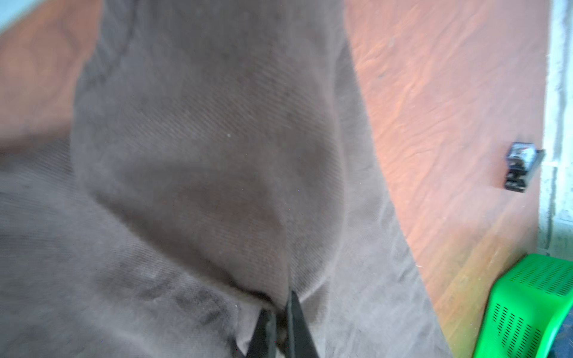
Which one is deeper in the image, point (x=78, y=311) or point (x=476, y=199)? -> Point (x=476, y=199)
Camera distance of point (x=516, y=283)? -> 0.427 metres
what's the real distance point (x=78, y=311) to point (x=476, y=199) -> 0.462 metres
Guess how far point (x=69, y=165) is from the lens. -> 0.097 metres
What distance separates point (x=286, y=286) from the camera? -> 0.099 metres
